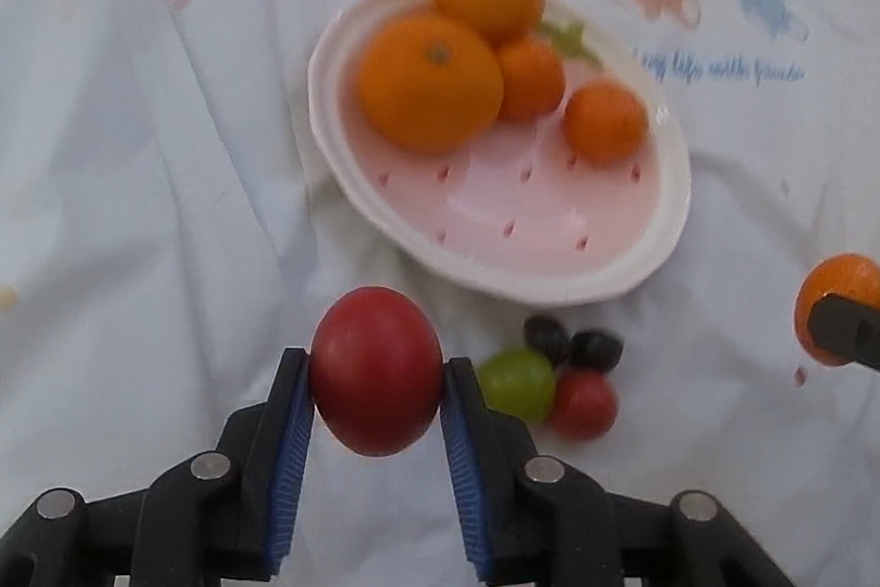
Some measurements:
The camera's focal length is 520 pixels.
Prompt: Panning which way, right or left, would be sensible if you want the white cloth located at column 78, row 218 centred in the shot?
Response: left

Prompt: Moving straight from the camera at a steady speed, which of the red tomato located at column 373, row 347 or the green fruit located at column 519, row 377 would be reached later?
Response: the green fruit

